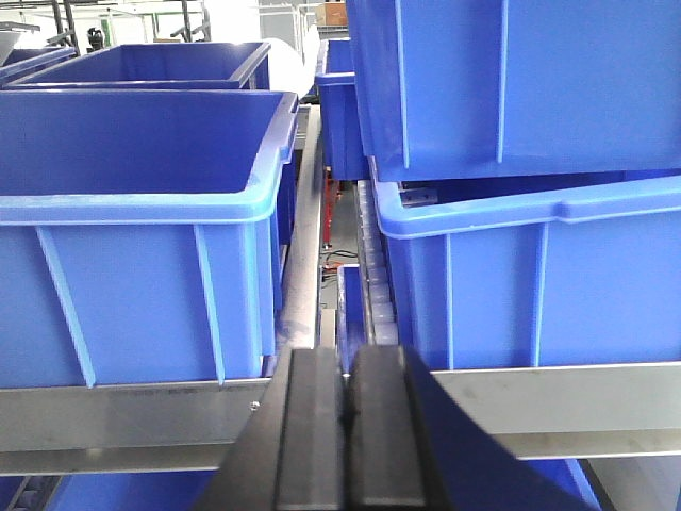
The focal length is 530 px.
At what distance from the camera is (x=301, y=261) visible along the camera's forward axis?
23.80 inches

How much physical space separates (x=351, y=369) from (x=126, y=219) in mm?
270

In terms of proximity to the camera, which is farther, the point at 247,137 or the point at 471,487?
the point at 247,137

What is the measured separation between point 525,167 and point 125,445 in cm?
38.4

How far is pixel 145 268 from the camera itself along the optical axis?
1.164 ft

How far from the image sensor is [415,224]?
0.351m

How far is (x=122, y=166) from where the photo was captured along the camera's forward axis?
644 mm

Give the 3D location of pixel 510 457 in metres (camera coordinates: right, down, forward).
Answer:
(0.024, 0.031, 0.074)

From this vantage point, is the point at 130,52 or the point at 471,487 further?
the point at 130,52

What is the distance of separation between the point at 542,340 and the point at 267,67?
0.888 m

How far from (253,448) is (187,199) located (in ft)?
0.909

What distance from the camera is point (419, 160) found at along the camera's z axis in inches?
15.49

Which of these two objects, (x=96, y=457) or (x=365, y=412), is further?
(x=96, y=457)

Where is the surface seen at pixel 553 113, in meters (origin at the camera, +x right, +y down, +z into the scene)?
(0.151, -0.088, 0.372)

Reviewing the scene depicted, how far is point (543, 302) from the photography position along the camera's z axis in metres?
0.392

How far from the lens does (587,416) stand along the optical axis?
0.437m

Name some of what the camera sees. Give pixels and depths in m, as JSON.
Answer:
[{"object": "blue box", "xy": [139, 213], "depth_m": 0.330}]

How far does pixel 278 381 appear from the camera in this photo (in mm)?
100
